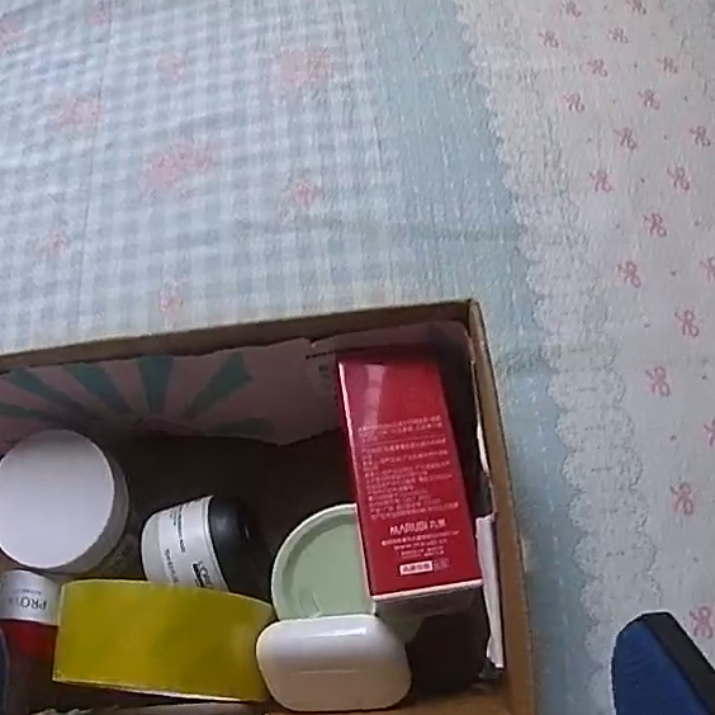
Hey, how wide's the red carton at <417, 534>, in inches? 1.7in
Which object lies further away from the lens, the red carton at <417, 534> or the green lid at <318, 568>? the green lid
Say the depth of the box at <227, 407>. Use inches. 14.6in
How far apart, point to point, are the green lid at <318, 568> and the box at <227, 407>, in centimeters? 9.0cm
